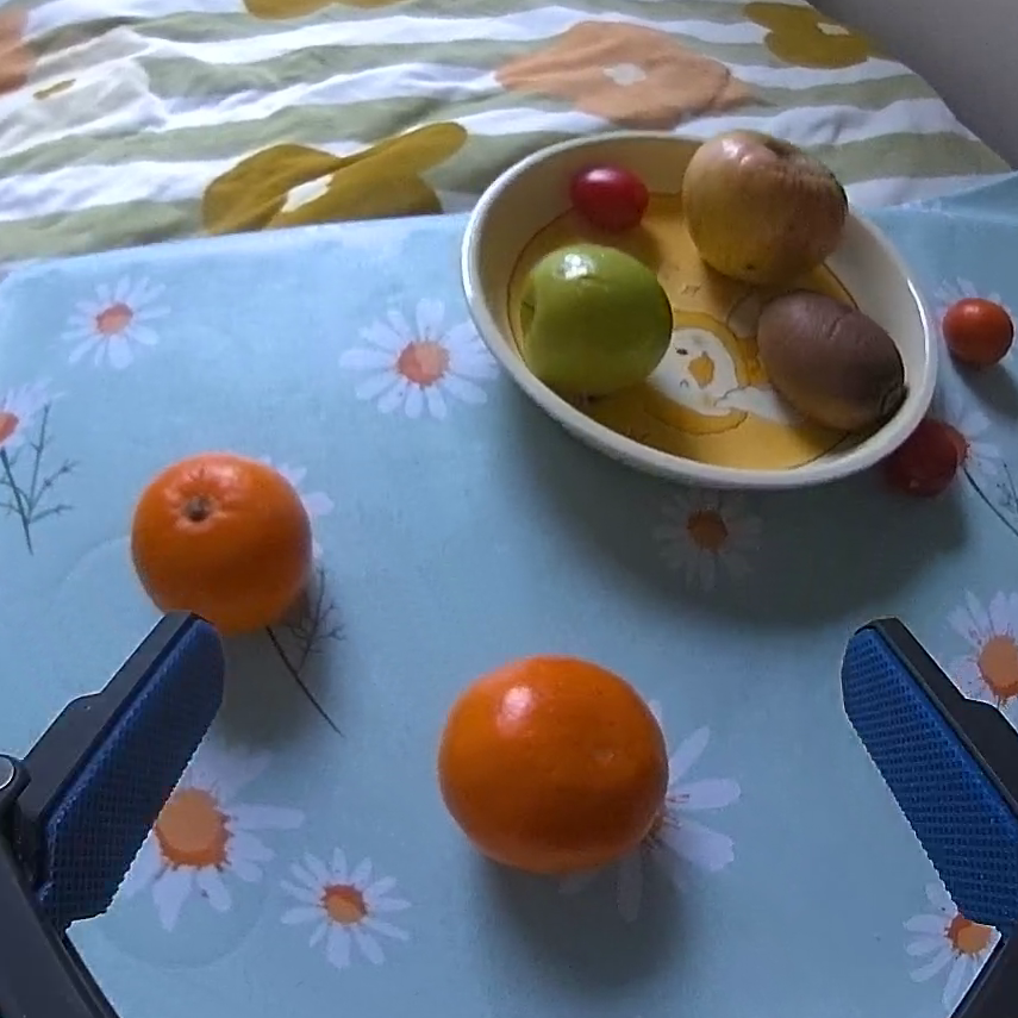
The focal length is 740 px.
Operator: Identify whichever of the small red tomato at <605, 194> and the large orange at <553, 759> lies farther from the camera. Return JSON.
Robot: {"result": "small red tomato"}
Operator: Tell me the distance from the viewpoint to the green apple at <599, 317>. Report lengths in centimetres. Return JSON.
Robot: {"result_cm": 23.6}
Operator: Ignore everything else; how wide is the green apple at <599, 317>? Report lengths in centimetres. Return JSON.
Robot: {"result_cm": 5.1}
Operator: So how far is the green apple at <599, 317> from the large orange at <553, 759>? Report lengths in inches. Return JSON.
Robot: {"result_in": 5.4}
